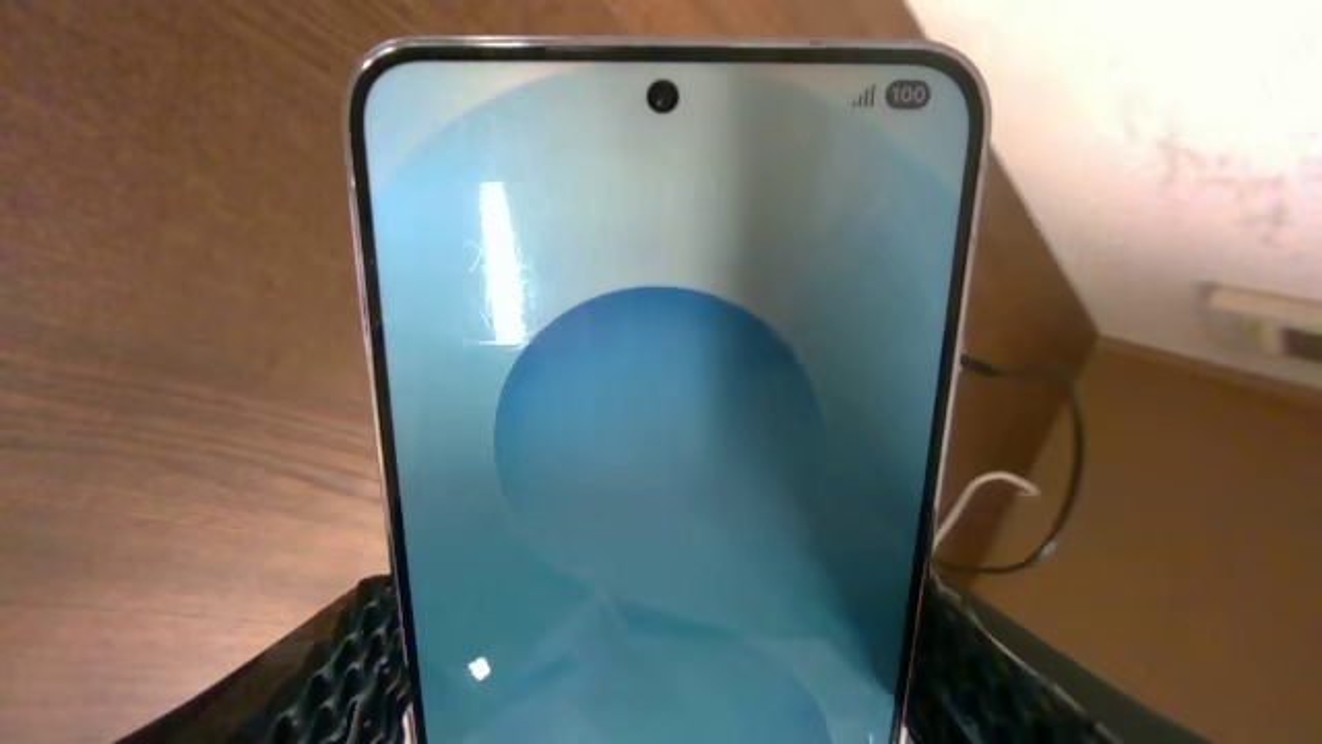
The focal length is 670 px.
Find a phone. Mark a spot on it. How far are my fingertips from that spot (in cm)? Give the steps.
Where the fingertips would meet: pixel (655, 610), depth ≈ 9.5 cm
Phone: pixel (664, 215), depth ≈ 7.7 cm
Forward = object depth - fingertip depth = 7.7 - 9.5 = -1.8 cm
Right of the fingertips ≈ 0.1 cm
Down from the fingertips ≈ -5.2 cm
Straight-line distance = √(forward² + right² + down²) = √((-1.8)² + 0.1² + (-5.2)²) = 5.5 cm
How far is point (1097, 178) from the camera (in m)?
0.534
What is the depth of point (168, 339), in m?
0.258
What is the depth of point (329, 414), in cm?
30.4
